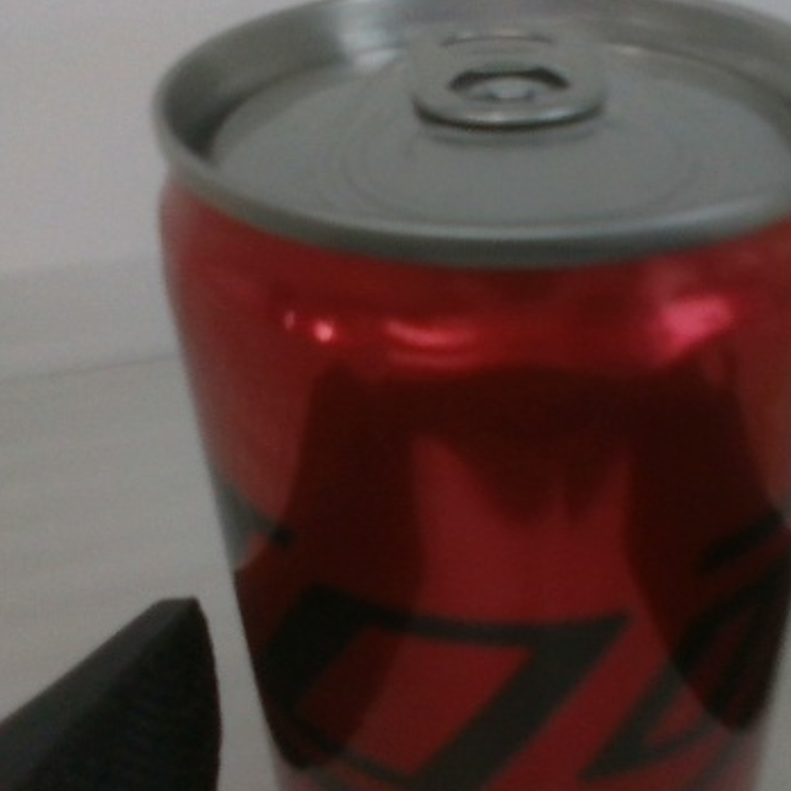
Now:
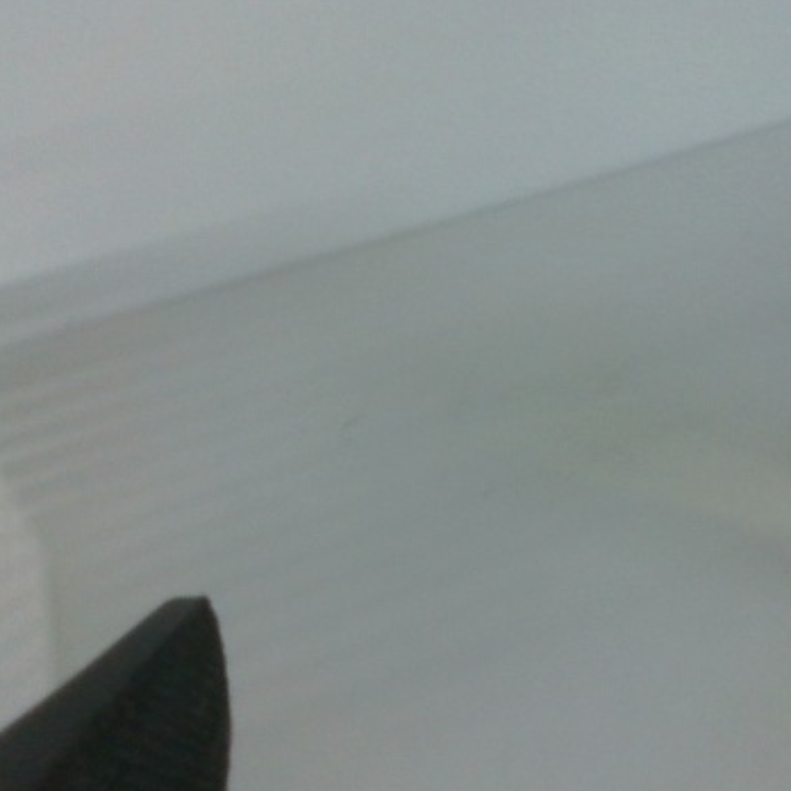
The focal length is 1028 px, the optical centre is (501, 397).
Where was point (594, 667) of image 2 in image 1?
out of view
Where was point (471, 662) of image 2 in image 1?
out of view
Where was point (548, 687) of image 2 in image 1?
out of view
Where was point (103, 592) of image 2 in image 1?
out of view
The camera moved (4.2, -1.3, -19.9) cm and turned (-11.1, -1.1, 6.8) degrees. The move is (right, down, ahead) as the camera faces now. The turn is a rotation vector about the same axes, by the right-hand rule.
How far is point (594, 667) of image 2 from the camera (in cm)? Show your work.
Match in image 1: out of view, so can't triangulate
Depth by eye ≈ 36.8 cm
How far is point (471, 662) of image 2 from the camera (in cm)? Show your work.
Match in image 1: out of view, so can't triangulate
Depth by eye ≈ 37.5 cm
